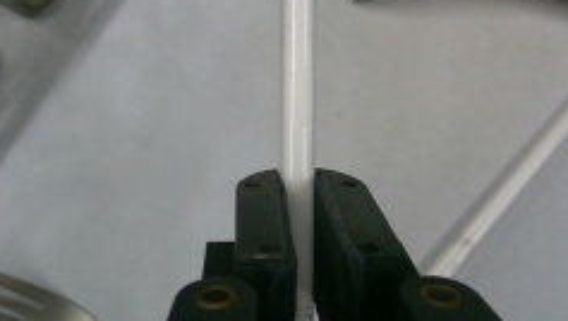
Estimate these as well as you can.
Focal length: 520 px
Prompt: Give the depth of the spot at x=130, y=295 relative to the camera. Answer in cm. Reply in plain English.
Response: The spot at x=130, y=295 appears at a camera distance of 17.9 centimetres.

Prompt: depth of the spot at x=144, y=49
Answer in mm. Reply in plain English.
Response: The distance from the camera to the spot at x=144, y=49 is 199 millimetres.

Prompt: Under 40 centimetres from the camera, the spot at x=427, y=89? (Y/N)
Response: Y

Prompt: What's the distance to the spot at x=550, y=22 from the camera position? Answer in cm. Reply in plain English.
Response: The spot at x=550, y=22 appears at a camera distance of 21.5 centimetres.

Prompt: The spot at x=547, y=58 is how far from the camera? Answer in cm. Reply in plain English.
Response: In camera coordinates, the spot at x=547, y=58 has a depth of 21.2 centimetres.

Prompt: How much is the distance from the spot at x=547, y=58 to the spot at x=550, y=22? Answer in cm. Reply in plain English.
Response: As the crow flies, the spot at x=547, y=58 to the spot at x=550, y=22 is 1.6 centimetres.

